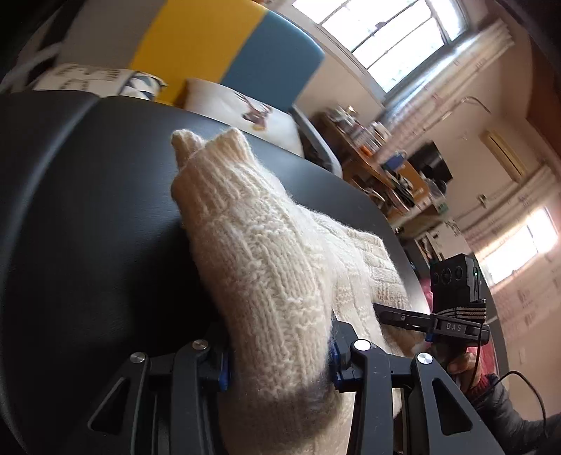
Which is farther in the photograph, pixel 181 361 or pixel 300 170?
pixel 300 170

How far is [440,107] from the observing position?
3.549ft

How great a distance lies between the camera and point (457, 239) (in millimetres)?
2084

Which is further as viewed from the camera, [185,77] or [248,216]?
[185,77]

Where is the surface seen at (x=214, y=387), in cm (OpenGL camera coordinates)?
(-2.5, -5.3, -6.4)

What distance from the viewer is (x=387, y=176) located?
54.07 inches

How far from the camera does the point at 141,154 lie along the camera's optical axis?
0.21 meters

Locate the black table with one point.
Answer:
(87, 209)

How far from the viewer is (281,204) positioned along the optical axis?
0.10 meters

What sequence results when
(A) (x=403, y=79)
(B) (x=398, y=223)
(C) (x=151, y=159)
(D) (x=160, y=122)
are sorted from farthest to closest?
(B) (x=398, y=223) → (A) (x=403, y=79) → (D) (x=160, y=122) → (C) (x=151, y=159)

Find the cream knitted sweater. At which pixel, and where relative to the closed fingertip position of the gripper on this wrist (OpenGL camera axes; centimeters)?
(252,252), offset (-1.1, 3.2, 4.5)

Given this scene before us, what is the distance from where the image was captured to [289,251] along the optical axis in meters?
0.09

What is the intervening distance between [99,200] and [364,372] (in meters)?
0.24

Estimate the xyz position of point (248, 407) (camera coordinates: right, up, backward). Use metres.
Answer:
(-0.014, -0.069, -0.071)

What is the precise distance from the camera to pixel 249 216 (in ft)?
0.30

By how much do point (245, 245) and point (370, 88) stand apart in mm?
1744

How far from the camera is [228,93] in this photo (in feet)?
2.06

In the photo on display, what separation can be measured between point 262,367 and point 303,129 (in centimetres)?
95.4

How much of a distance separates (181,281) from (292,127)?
2.770ft
